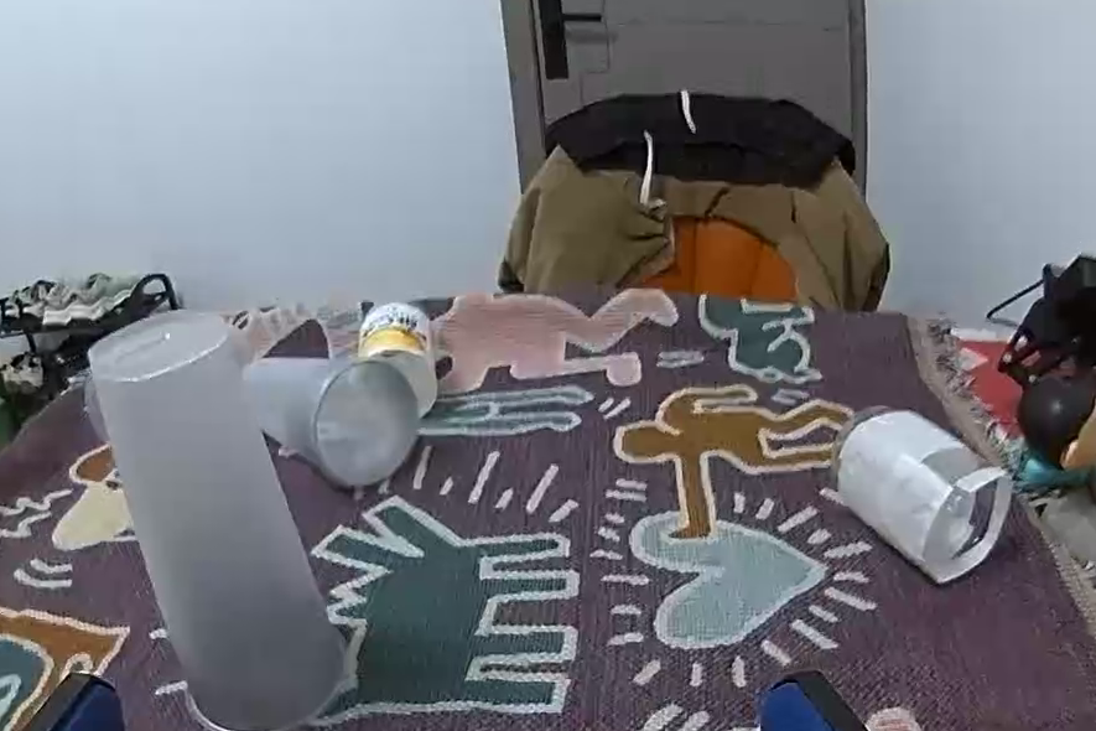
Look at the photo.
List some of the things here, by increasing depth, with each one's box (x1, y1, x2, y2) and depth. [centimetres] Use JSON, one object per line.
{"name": "white paper roll", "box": [835, 410, 1011, 584], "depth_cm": 35.2}
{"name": "frosted plastic cup", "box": [244, 358, 421, 488], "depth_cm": 49.4}
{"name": "white bottle", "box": [358, 302, 438, 415], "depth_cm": 57.5}
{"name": "orange chair", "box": [643, 218, 798, 302], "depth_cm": 114.3}
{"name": "brown jacket", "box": [504, 150, 889, 311], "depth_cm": 115.9}

